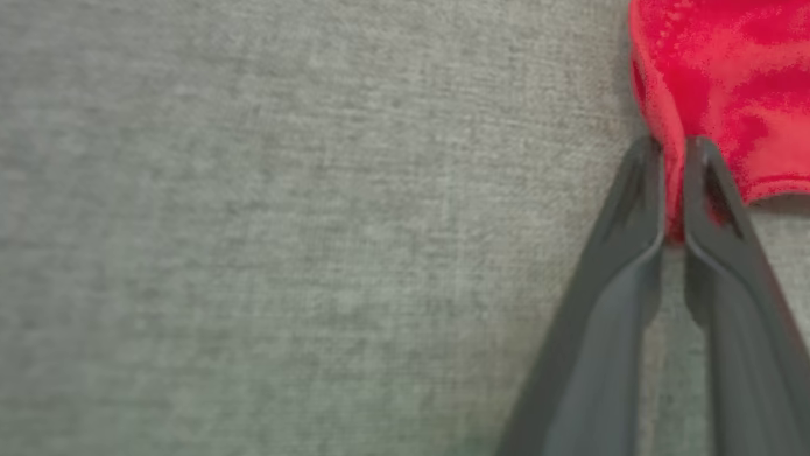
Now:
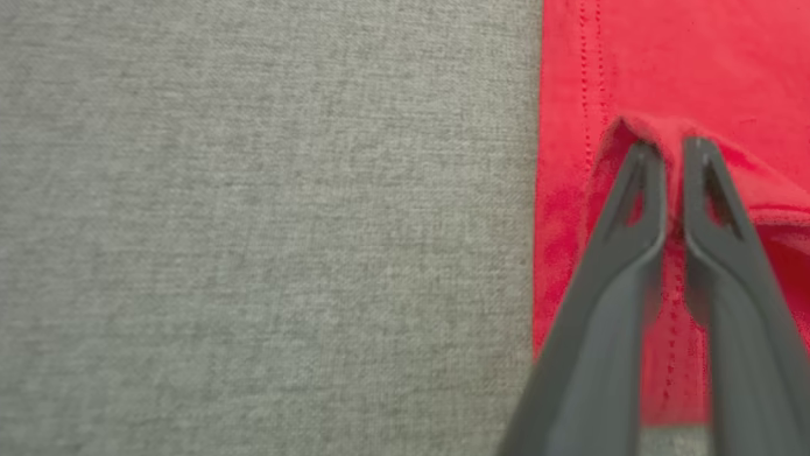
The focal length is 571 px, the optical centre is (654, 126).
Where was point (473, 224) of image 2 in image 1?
[327, 42]
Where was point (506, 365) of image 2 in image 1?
[345, 242]
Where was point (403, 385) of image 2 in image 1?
[169, 255]
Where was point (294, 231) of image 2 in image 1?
[41, 20]
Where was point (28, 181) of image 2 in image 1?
out of view
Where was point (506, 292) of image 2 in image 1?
[362, 139]
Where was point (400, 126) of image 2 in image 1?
out of view
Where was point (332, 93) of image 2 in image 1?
out of view
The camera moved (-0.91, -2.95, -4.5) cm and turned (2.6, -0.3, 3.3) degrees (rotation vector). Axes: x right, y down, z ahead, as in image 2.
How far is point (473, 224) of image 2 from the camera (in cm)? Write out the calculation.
In image 1: (327, 42)
Lens distortion: small
Corrected for the turn = (327, 42) rotated by (-2.6, 0.3, -3.3) degrees = (329, 87)
Parallax in x = 329 - 473 = -144 px
Pixels from centre = 329 - 654 = -325 px
Depth = (focal length · move right - pixels from centre · move ahead) / parallax = (571 · (-0.91) - (-325) · (-4.5)) / (-144) = (-519.61 - 1462.5) / (-144) = -1982.11 / (-144) = 13.8 cm
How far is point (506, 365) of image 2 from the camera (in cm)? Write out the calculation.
In image 1: (345, 242)
Lens distortion: small
Corrected for the turn = (345, 242) rotated by (-2.6, 0.3, -3.3) degrees = (353, 287)
Parallax in x = 353 - 506 = -153 px
Pixels from centre = 353 - 654 = -301 px
Depth = (focal length · move right - pixels from centre · move ahead) / parallax = (571 · (-0.91) - (-301) · (-4.5)) / (-153) = (-519.61 - 1354.5) / (-153) = -1874.11 / (-153) = 12.2 cm
